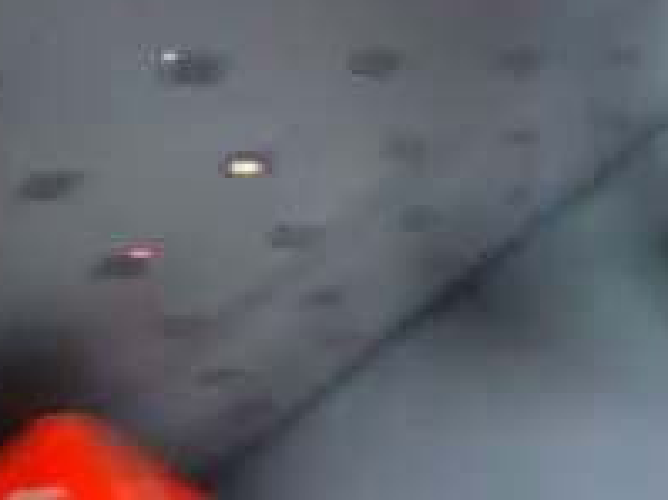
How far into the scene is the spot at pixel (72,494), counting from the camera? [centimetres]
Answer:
~13.7 cm
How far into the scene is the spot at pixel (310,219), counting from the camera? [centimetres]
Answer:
~18.8 cm
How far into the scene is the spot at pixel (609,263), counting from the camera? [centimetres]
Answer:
~24.4 cm
